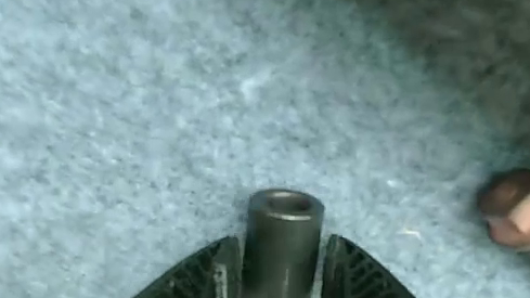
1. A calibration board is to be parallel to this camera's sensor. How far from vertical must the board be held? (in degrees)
74 deg.
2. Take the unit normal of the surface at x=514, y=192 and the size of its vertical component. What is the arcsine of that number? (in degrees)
15 deg.
